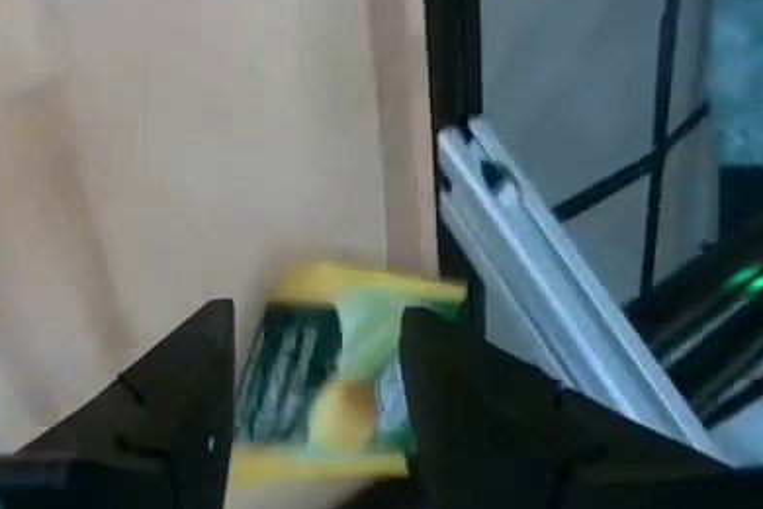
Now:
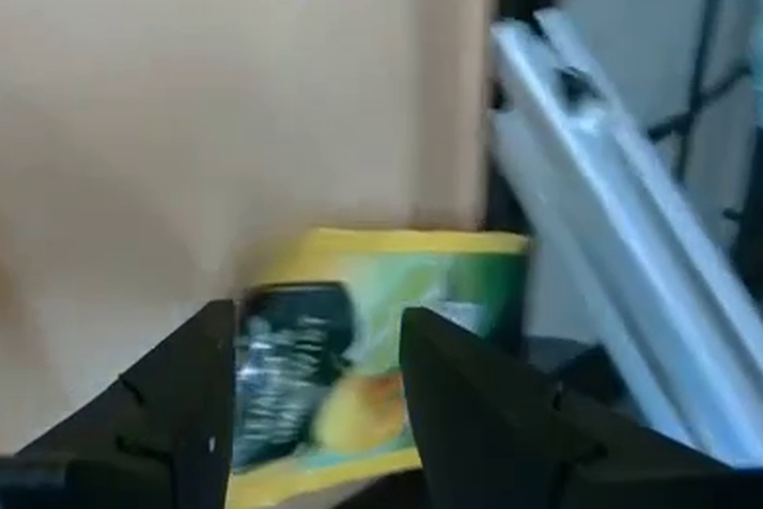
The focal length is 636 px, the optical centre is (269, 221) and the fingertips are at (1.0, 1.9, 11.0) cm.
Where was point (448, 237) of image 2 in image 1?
[411, 280]
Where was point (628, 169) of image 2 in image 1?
[537, 230]
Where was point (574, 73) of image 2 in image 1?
[495, 164]
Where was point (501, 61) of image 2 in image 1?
[441, 156]
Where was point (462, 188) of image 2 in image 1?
[425, 240]
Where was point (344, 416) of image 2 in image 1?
[332, 416]
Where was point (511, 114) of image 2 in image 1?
[452, 192]
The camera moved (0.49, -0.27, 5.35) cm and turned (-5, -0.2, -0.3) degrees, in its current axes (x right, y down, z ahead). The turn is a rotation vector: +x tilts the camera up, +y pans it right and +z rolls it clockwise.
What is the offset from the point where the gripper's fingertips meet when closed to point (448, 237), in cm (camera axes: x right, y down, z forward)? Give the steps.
In image 1: (411, 280)
Lens distortion: small
With the camera's turn undone = (411, 280) rotated by (5, 0.2, 0.3) degrees = (413, 225)
Disparity in x = 413 - 448 = -35 px
Pixels from centre = 413 - 269 = 144 px
Depth = (focal length * move right - pixels from centre * move ahead) / disparity = (636 * 0.49 - 144 * 5.35) / (-35) = (311.64 - 770.4) / (-35) = -458.76 / (-35) = 13.1 cm
Right of the camera = (x - centre x) * depth / focal length = (448 - 269) * 13.1 / 636 = 3.7 cm
Down from the camera = (y - centre y) * depth / focal length = (237 - 221) * 13.1 / 636 = 0.3 cm
From the fingertips = (right, down, depth) - fingertips = (3.7, 0.3, 13.1) - (1.0, 1.9, 11.0) = (2.7, -1.6, 2.1) cm
Is that point where the fingertips would close? no
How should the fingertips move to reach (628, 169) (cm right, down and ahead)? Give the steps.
In image 1: (537, 230)
Lens distortion: small
With the camera's turn undone = (537, 230) rotated by (5, 0.2, 0.3) degrees = (540, 176)
Disparity in x = 540 - 628 = -88 px
Pixels from centre = 540 - 269 = 271 px
Depth = (focal length * move right - pixels from centre * move ahead) / disparity = (636 * 0.49 - 271 * 5.35) / (-88) = (311.64 - 1449.85) / (-88) = -1138.21 / (-88) = 12.9 cm
Right of the camera = (x - centre x) * depth / focal length = (628 - 269) * 12.9 / 636 = 7.3 cm
Down from the camera = (y - centre y) * depth / focal length = (169 - 221) * 12.9 / 636 = -1.1 cm
From the fingertips = (right, down, depth) - fingertips = (7.3, -1.1, 12.9) - (1.0, 1.9, 11.0) = (6.3, -3.0, 1.9) cm
Is that point where the fingertips would close? no
